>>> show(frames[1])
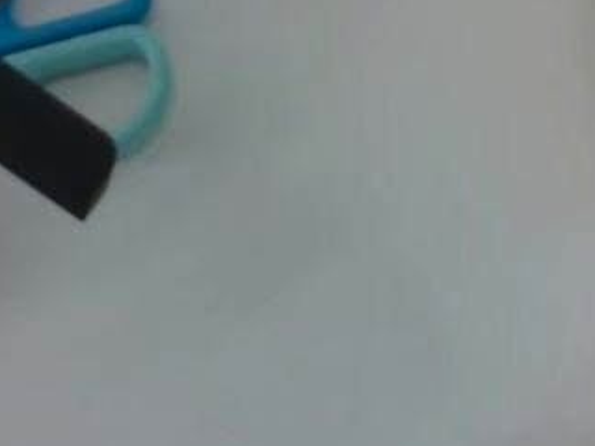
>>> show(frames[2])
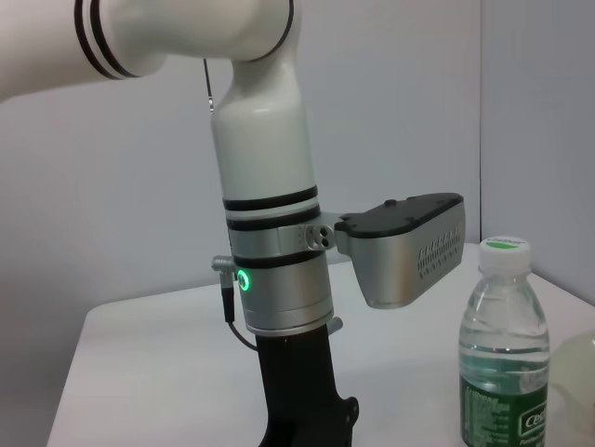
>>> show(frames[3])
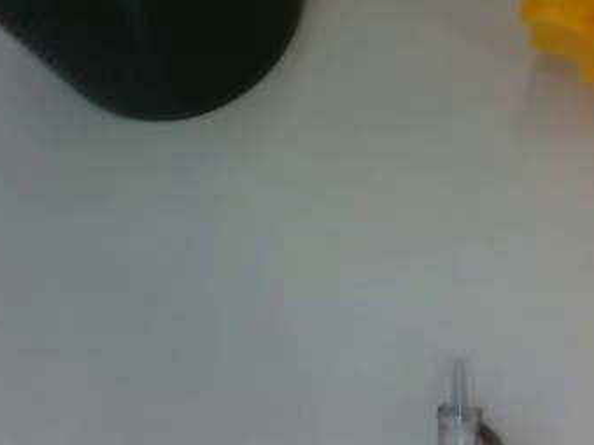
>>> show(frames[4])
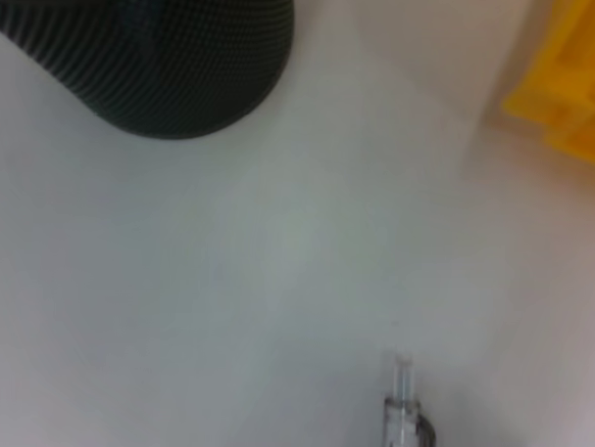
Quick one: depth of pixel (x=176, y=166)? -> About 19.9 cm.
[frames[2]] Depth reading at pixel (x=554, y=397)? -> About 50.3 cm.
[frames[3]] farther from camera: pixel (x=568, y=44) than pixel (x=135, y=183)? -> No.
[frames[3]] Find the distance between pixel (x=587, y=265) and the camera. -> About 26.5 cm.
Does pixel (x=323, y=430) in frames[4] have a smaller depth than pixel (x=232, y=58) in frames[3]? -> Yes.
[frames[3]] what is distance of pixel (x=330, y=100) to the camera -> About 28.5 cm.
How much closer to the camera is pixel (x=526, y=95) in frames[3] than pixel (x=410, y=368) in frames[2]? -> 29.2 cm.
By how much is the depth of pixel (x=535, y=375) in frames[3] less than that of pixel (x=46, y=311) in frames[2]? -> 53.2 cm.
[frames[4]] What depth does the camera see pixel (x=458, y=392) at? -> About 18.9 cm.
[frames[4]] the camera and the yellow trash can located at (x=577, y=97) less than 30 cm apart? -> Yes.
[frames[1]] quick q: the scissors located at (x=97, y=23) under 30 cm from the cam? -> Yes.
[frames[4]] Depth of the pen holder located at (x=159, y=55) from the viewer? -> About 13.5 cm.
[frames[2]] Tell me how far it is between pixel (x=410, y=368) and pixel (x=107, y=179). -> About 47.0 cm.
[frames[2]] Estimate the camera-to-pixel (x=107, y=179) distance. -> About 76.7 cm.
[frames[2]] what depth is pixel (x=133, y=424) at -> About 52.0 cm.
